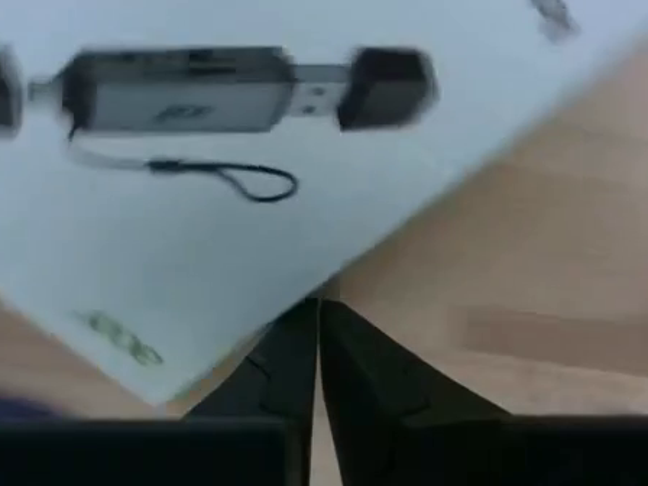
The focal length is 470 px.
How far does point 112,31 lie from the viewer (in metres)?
0.073

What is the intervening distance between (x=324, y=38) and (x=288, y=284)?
4.5 centimetres

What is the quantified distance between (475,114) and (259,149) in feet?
0.119

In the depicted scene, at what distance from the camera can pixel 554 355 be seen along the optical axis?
10.4 cm

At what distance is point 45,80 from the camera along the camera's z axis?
0.076 m

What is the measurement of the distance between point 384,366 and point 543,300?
0.042m

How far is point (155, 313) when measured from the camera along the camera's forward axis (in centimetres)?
9.6

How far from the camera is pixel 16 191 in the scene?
8.4 centimetres

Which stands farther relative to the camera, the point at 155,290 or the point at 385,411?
the point at 155,290

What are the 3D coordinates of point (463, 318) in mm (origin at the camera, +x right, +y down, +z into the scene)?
(29, 16, 100)

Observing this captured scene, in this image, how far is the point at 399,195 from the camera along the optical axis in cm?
8.5

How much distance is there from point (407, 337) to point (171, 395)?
55 mm

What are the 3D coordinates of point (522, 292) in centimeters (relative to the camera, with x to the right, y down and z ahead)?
(3.9, 1.0, 9.7)

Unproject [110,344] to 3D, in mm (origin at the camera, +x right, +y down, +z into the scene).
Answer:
(-47, 23, 100)

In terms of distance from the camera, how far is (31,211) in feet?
0.282

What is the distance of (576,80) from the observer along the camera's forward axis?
0.081 meters

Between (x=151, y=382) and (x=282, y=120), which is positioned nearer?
(x=282, y=120)

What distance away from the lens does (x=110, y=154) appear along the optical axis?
0.082m

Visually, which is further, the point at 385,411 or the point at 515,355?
the point at 515,355

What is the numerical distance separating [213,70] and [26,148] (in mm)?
38
